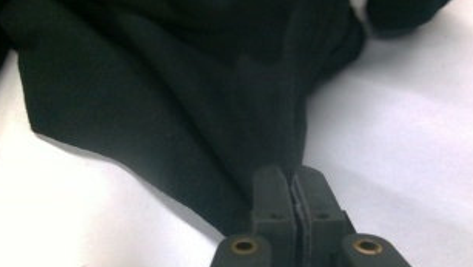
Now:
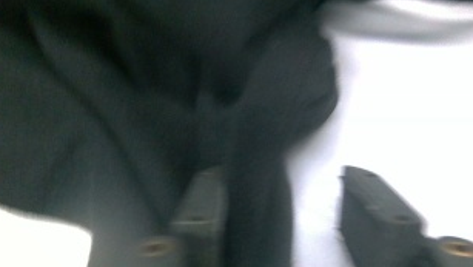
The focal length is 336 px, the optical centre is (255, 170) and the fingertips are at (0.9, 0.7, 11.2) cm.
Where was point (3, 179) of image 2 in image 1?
[64, 121]
